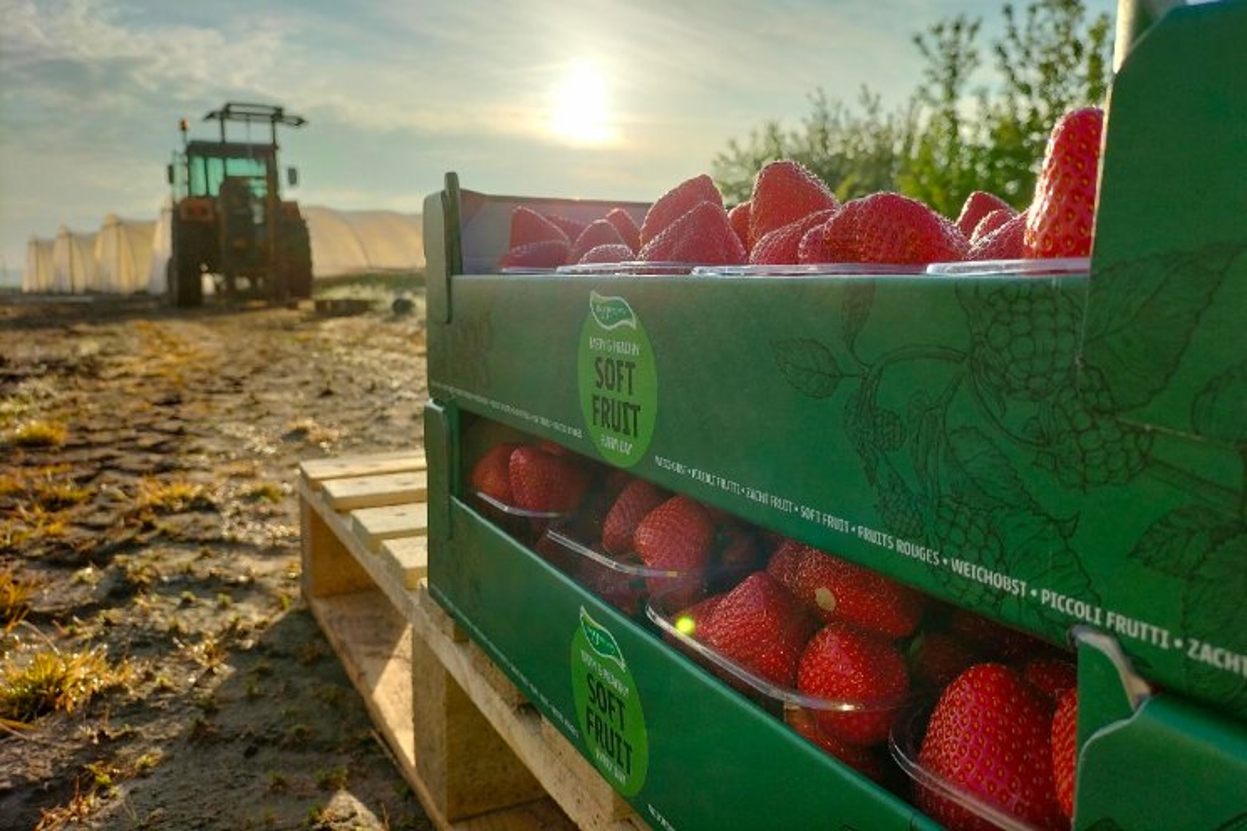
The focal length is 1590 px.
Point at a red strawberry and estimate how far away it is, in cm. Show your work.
Pixel: (1066, 188)
Edges: (1053, 255), (1085, 108)
Apparent size = sqrt((1085 - 1053)**2 + (255 - 108)**2) = 150 px
Real size ~ 4.3 cm
Distance from the camera = focal length * real size / apparent size = 1590 * 4.3 / 150 = 45.6 cm
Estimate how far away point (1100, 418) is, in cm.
38.0
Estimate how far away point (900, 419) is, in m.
0.442
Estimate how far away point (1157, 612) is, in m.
0.375
